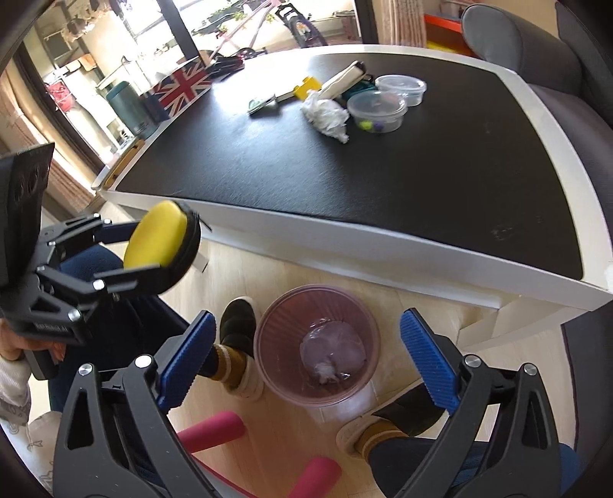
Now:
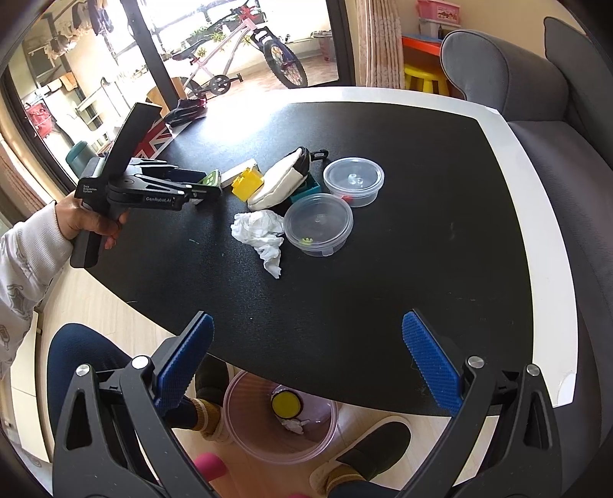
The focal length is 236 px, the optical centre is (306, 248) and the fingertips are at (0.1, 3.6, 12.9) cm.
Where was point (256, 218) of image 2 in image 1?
[323, 101]
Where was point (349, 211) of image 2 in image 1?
[402, 99]
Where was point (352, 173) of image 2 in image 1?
[398, 82]
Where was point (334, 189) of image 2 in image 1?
[386, 87]
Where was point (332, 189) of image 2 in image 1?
[384, 88]
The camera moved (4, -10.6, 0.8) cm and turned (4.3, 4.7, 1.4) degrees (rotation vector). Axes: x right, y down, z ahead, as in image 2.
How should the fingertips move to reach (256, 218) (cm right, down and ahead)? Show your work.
Match in image 1: (323, 101)
Lens distortion: too large to triangulate
Depth by eye ≈ 21.0 cm
Right of the camera = (x - centre x) · depth / focal length = (256 - 306) · 21.0 / 236 = -4.4 cm
Down from the camera = (y - centre y) · depth / focal length = (218 - 248) · 21.0 / 236 = -2.7 cm
Offset = (right, down, depth) - fingertips = (-4.4, -2.7, 21.0) - (0.1, 3.6, 12.9) = (-4.5, -6.3, 8.1) cm
If I closed now, would that point be between the fingertips? no
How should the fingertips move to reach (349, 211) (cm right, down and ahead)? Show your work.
Match in image 1: (402, 99)
Lens distortion: too large to triangulate
Depth by eye ≈ 19.9 cm
Right of the camera = (x - centre x) · depth / focal length = (349 - 306) · 19.9 / 236 = 3.6 cm
Down from the camera = (y - centre y) · depth / focal length = (211 - 248) · 19.9 / 236 = -3.1 cm
Offset = (right, down, depth) - fingertips = (3.6, -3.1, 19.9) - (0.1, 3.6, 12.9) = (3.5, -6.7, 7.0) cm
If I closed now, would that point be between the fingertips? no
